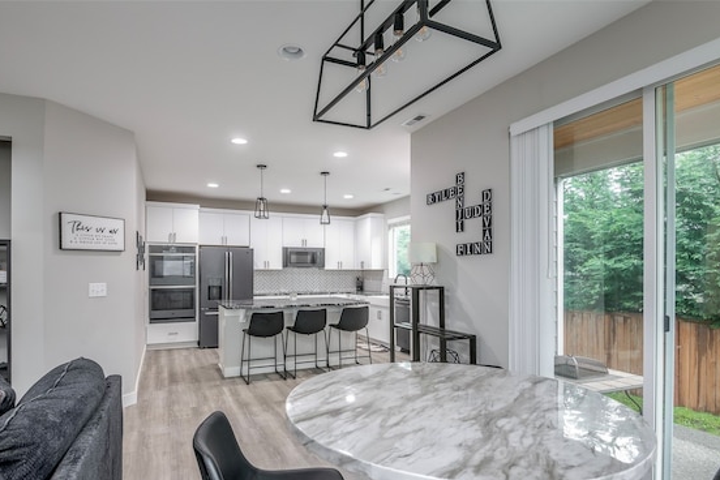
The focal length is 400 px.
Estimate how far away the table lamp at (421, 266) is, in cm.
360.4
